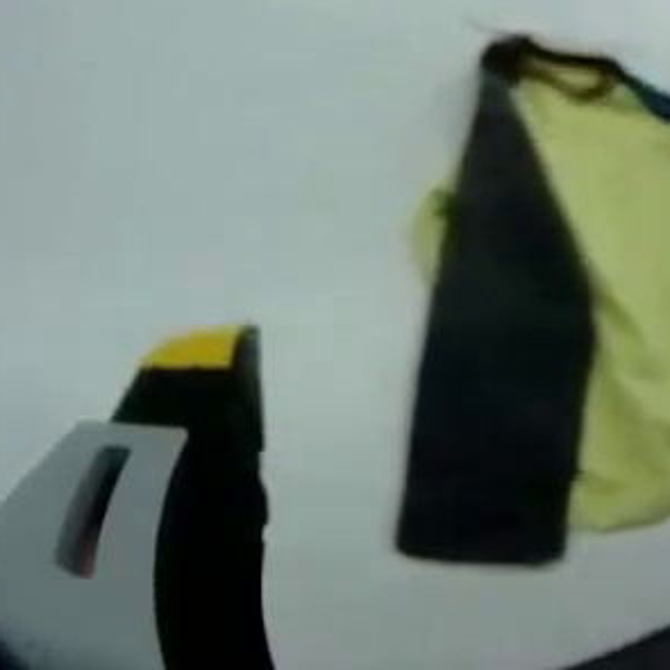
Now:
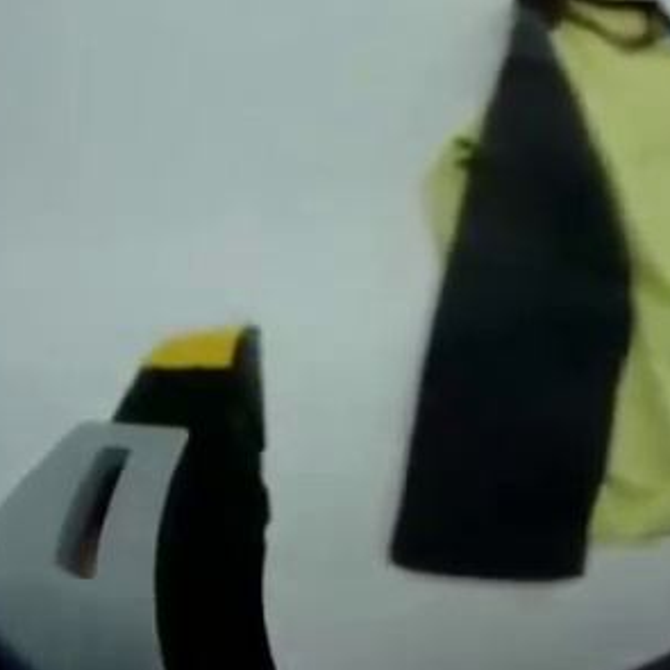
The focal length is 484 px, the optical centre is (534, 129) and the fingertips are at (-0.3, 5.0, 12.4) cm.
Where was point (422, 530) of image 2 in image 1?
[420, 519]
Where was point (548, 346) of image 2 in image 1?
[522, 360]
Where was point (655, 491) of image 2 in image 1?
[623, 486]
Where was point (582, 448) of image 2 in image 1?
[557, 447]
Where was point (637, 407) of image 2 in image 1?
[604, 412]
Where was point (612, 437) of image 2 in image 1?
[582, 438]
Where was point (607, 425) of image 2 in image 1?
[578, 428]
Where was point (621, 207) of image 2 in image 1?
[579, 242]
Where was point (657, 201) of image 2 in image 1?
[611, 236]
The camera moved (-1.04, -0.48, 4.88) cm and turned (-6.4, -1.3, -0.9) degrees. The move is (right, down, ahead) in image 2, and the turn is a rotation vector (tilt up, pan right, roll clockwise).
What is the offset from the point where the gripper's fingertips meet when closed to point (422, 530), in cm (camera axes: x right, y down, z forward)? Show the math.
In image 1: (420, 519)
Lens distortion: too large to triangulate
Estimated depth ≈ 15.1 cm
Right of the camera ≈ -4.9 cm
Down from the camera ≈ 17.4 cm
Offset = (right, down, depth) - fingertips = (-4.9, 17.4, 15.1) - (-0.3, 5.0, 12.4) = (-4.6, 12.4, 2.7) cm
Would the fingertips close on that exact spot? no
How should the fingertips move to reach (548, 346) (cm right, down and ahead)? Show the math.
In image 1: (522, 360)
Lens distortion: too large to triangulate
Estimated depth ≈ 22.7 cm
Right of the camera ≈ 0.7 cm
Down from the camera ≈ 10.9 cm
Offset = (right, down, depth) - fingertips = (0.7, 10.9, 22.7) - (-0.3, 5.0, 12.4) = (1.0, 5.9, 10.3) cm
Would the fingertips close on that exact spot? no
